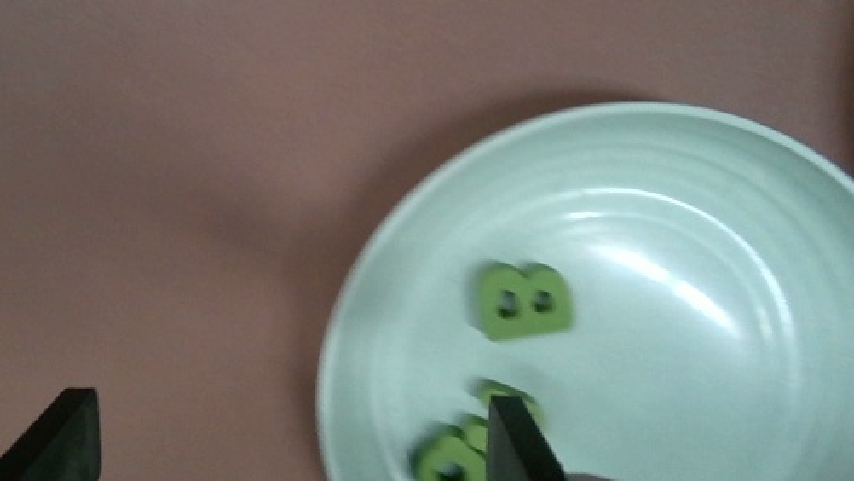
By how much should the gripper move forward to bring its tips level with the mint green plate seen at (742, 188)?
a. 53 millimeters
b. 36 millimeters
a
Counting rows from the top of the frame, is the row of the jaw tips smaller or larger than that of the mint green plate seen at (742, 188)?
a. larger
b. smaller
a
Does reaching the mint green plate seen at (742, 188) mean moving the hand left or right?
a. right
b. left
a
